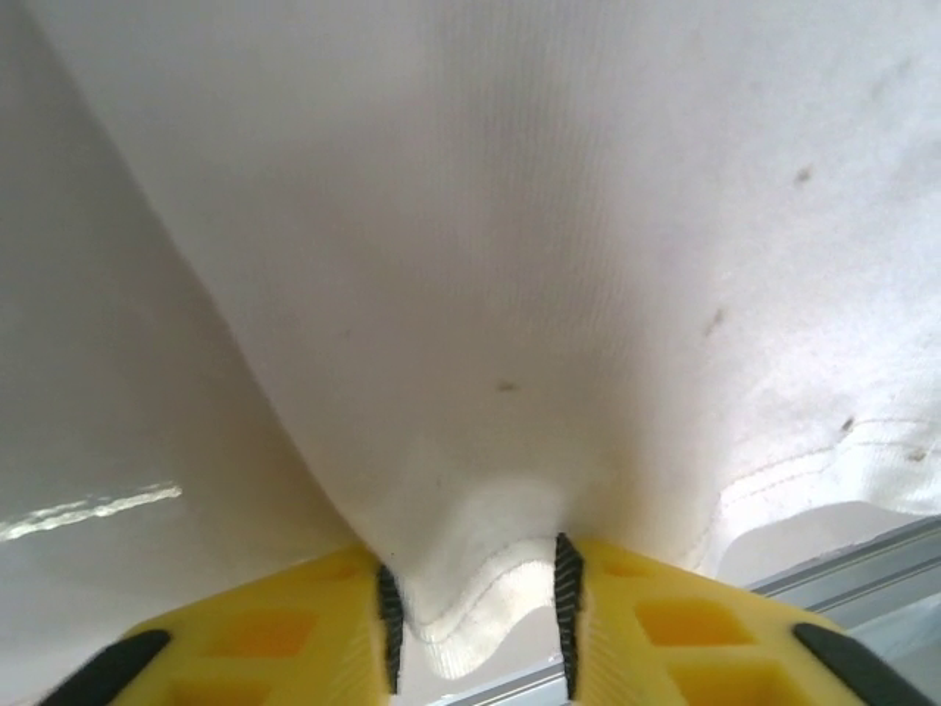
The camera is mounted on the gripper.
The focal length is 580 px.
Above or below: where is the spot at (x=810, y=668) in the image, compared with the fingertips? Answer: Below
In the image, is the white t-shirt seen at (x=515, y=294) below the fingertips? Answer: No
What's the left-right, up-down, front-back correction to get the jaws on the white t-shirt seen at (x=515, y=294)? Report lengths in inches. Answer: Right: 0.1 in, up: 1.9 in and back: 0.2 in
